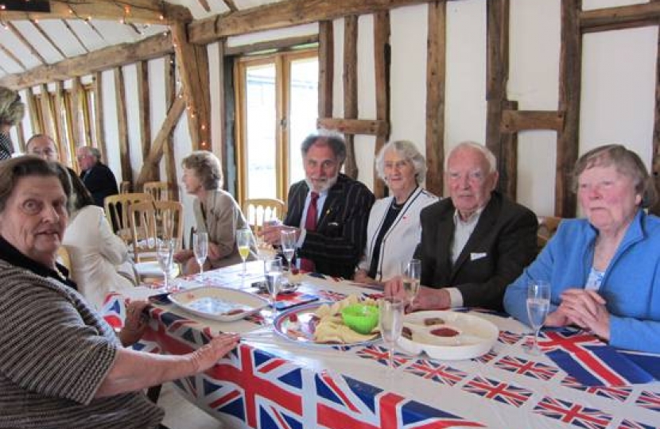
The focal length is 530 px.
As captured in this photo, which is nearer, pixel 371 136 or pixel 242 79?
pixel 371 136

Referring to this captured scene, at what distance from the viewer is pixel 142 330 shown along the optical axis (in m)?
1.95

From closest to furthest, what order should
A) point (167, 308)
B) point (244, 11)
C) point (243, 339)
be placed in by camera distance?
1. point (243, 339)
2. point (167, 308)
3. point (244, 11)

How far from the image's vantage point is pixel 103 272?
2.82m

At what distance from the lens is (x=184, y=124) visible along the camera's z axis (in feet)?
20.7

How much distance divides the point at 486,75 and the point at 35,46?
724 centimetres

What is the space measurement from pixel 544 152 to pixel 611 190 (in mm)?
1798

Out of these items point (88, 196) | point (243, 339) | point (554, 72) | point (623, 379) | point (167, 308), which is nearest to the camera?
point (623, 379)

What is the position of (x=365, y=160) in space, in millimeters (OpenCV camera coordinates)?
(293, -451, 4422)

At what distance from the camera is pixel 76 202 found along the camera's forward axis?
8.87ft

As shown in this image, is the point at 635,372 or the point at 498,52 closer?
the point at 635,372

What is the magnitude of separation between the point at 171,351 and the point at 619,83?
109 inches

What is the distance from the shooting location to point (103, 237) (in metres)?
2.79

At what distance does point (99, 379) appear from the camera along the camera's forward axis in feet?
4.20

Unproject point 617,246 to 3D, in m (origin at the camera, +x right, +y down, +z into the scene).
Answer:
(0.93, 0.10, 1.73)

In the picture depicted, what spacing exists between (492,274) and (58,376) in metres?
1.57

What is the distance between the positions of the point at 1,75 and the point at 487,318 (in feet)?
35.1

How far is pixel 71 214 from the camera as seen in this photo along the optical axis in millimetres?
2693

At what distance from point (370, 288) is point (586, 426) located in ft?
3.73

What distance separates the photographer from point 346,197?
288cm

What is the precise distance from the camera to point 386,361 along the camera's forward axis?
1434 millimetres

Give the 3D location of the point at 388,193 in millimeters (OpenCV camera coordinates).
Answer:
(471, -170, 4305)

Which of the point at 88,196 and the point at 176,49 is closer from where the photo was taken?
the point at 88,196
